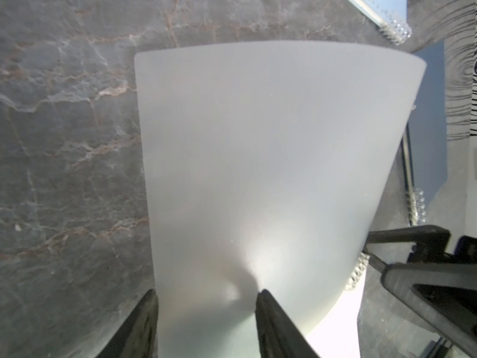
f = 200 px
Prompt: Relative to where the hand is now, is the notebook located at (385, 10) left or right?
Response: right

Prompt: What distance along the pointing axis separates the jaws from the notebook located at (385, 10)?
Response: 201 millimetres

